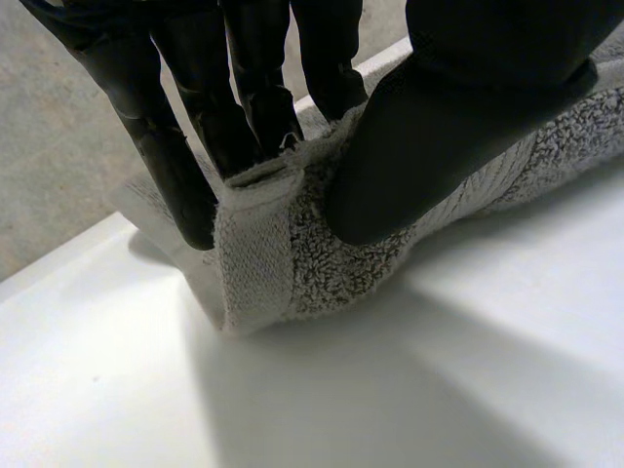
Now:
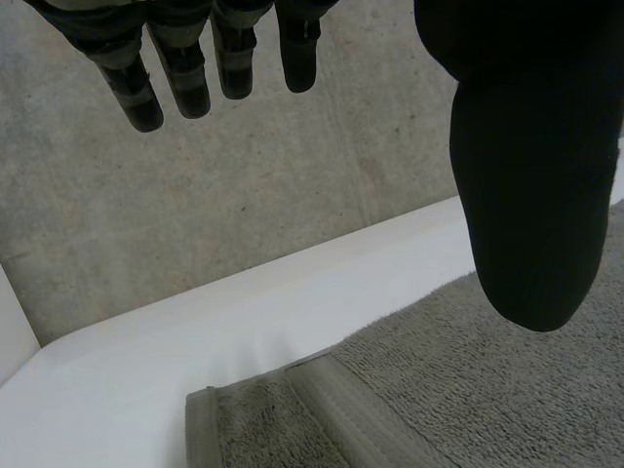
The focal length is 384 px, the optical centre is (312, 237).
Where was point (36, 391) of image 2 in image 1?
out of view
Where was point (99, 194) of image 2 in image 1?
out of view
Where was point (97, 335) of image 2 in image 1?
[17, 282]
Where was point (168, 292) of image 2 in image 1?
[87, 222]
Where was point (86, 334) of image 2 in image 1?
[5, 286]
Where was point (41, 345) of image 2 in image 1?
out of view
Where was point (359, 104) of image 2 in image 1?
out of view
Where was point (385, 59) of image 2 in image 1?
out of view
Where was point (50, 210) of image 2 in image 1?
out of view
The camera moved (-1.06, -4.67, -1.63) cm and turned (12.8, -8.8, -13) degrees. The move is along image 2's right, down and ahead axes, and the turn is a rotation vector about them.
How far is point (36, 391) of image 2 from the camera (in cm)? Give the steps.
Same point in image 1: out of view, so can't triangulate
Depth by eye ≈ 39.3 cm
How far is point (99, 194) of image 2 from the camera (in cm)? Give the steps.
Same point in image 1: out of view, so can't triangulate
Depth by eye ≈ 58.3 cm
